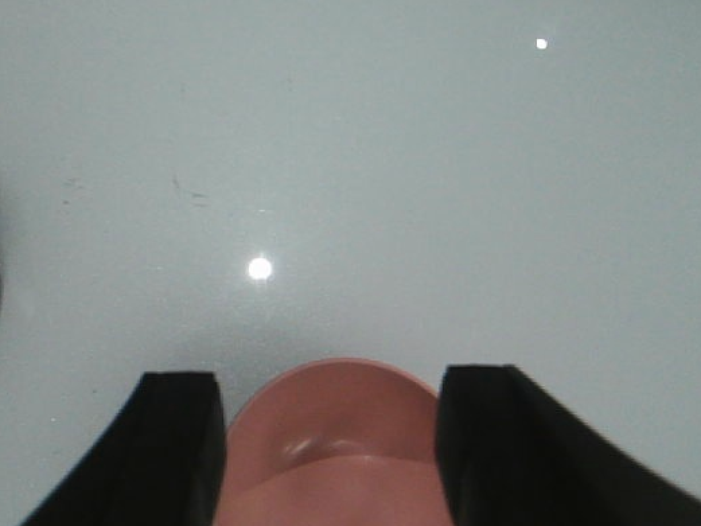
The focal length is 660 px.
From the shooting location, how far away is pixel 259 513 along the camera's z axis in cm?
35.8

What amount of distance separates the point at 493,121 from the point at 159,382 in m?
0.47

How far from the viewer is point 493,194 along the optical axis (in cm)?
49.7

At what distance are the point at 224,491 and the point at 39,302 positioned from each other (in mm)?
177

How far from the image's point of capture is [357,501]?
1.201 ft

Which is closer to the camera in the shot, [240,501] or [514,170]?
[240,501]

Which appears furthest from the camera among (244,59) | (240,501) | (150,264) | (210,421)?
(244,59)

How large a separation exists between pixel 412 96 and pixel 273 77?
0.12 m

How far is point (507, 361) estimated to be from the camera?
42.9 cm

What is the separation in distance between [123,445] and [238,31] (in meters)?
0.53

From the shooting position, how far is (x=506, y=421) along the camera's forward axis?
0.11 meters

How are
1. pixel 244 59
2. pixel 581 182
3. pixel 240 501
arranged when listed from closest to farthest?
pixel 240 501 → pixel 581 182 → pixel 244 59

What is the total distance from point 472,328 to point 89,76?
361 mm

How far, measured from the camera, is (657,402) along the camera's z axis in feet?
1.39

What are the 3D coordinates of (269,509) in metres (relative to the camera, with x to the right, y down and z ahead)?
(-0.043, 0.131, 0.359)

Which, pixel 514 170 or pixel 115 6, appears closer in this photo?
pixel 514 170

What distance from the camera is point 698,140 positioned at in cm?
54.3

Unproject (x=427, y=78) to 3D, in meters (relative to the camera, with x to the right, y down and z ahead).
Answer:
(0.064, -0.155, 0.556)

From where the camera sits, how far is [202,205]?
0.47 metres

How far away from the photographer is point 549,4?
2.024ft

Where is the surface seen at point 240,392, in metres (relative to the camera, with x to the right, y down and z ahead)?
(-0.067, 0.078, 0.400)
